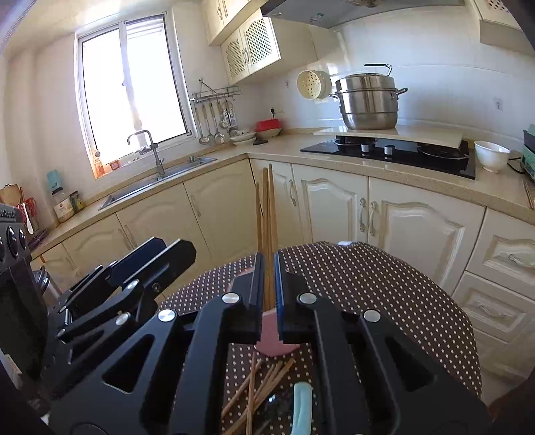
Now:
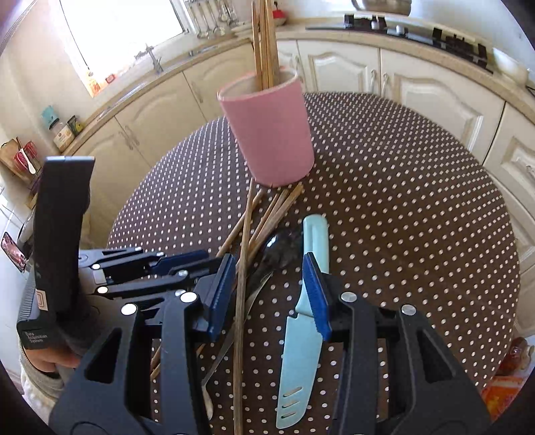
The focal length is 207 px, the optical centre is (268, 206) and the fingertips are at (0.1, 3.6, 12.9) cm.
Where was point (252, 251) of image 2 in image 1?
[256, 406]
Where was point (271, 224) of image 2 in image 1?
[270, 387]
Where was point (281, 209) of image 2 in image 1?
[277, 377]
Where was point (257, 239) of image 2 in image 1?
[259, 397]
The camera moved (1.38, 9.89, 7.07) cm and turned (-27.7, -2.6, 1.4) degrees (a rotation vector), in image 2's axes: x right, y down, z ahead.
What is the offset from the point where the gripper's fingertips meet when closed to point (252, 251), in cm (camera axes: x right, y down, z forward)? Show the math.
Match in image 1: (256, 406)
Lens distortion: too large to triangulate
Depth ≈ 18.3 cm
Right of the camera = (x − centre x) × depth ÷ focal length = (252 − 268) × 18.3 ÷ 207 = -1.4 cm
Down from the camera = (y − centre y) × depth ÷ focal length = (251 − 206) × 18.3 ÷ 207 = 4.0 cm
From the fingertips = (right, down, depth) − fingertips = (-1.4, 4.0, 18.3) − (0.1, 3.6, 12.9) = (-1.5, 0.4, 5.4) cm
Would closing now pinch that exact spot? no
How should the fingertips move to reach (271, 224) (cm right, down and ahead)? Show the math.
Match in image 1: (270, 387)
Lens distortion: too large to triangulate
Depth ≈ 19.6 cm
Right of the camera = (x − centre x) × depth ÷ focal length = (271 − 268) × 19.6 ÷ 207 = 0.3 cm
Down from the camera = (y − centre y) × depth ÷ focal length = (224 − 206) × 19.6 ÷ 207 = 1.7 cm
From the fingertips = (right, down, depth) − fingertips = (0.3, 1.7, 19.6) − (0.1, 3.6, 12.9) = (0.2, -1.9, 6.7) cm
Would closing now pinch that exact spot? no
